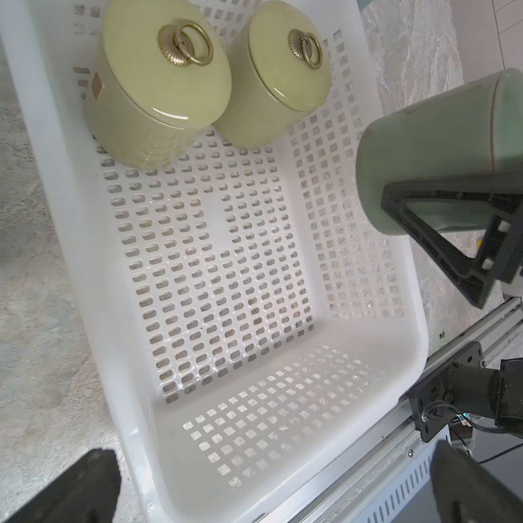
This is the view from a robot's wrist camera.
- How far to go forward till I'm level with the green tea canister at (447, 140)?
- About 5.5 in.
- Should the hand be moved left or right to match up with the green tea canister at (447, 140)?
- Right.
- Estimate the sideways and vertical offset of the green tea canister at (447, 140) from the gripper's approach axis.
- Right: 3.8 in, then up: 2.3 in.
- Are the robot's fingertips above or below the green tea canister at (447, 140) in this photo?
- Below.
